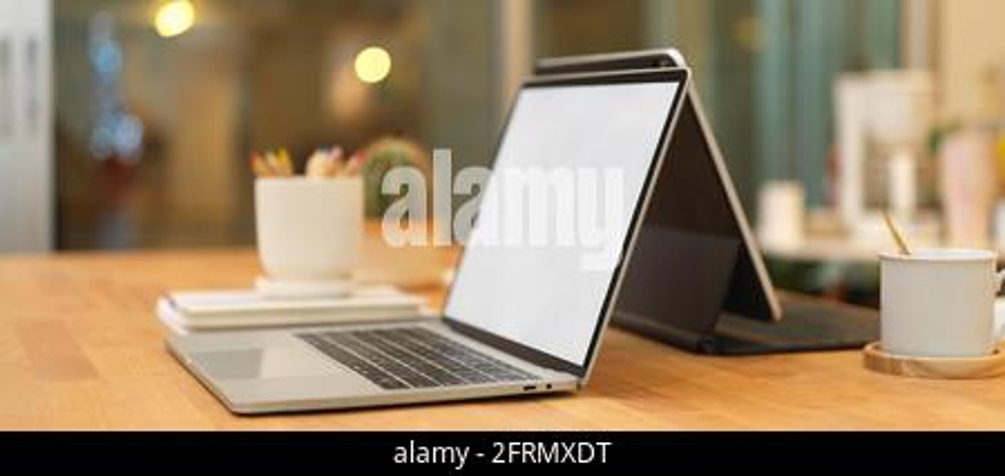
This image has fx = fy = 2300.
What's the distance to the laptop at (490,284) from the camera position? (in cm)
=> 155.9 cm
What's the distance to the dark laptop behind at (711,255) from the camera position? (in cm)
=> 152.7 cm
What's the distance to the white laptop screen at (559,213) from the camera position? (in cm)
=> 147.7 cm
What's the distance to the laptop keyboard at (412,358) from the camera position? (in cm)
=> 145.1 cm
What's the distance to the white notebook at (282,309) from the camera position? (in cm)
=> 164.8 cm
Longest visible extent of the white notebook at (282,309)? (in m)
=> 0.193 m
